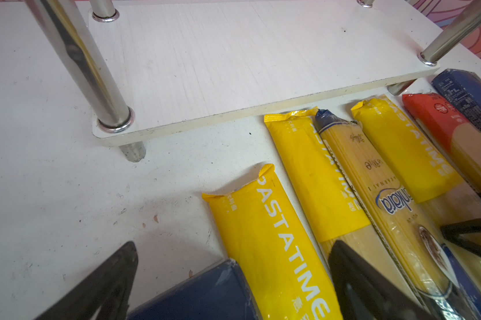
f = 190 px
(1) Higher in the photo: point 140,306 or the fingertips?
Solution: The fingertips
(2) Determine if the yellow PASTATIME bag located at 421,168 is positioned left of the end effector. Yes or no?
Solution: No
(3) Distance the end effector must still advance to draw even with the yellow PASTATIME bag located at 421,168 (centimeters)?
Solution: 15.8 centimetres
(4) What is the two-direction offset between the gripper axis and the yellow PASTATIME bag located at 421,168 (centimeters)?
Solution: 26.2 centimetres to the right / 5.9 centimetres down
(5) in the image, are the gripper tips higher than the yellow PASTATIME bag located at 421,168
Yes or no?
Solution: No
